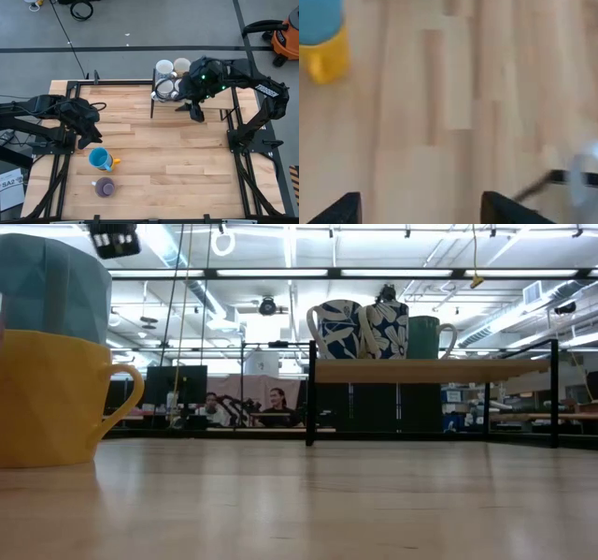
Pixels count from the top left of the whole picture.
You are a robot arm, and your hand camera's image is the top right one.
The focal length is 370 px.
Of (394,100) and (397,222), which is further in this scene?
(394,100)

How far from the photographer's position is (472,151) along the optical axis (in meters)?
0.522

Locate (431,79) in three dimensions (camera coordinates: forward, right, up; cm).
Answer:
(56.7, -2.8, 4.9)

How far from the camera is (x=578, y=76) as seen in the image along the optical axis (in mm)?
597

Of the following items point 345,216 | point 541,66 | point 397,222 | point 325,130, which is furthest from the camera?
point 541,66

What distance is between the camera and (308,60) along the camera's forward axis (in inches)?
18.92

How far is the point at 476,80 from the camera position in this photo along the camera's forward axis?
1.888ft

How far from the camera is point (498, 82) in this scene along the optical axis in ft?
1.894

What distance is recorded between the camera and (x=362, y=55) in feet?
1.887

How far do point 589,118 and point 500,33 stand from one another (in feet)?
0.624

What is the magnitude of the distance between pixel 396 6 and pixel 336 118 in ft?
0.747

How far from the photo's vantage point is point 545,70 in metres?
0.596

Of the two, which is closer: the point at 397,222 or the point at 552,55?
the point at 397,222

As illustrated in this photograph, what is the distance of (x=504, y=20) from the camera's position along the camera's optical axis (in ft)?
2.075

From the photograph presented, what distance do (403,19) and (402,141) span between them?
0.218 metres

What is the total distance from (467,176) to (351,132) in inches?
6.93

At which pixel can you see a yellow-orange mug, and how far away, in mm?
(324, 55), 482 mm

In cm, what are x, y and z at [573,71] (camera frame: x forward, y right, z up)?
(60.0, 18.7, 6.0)
